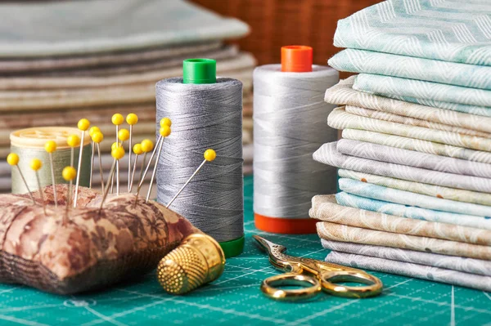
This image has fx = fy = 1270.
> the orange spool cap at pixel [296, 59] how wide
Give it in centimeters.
I'd put it at 1.2 centimeters.
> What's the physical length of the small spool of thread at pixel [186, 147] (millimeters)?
around 76 millimeters
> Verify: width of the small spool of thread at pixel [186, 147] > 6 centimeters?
nope
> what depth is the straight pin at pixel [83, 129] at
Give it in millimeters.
458 millimeters from the camera.
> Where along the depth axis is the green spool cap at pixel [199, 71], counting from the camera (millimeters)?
Approximately 480 millimeters.
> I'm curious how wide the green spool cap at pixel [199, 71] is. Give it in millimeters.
I'd estimate 13 millimeters.
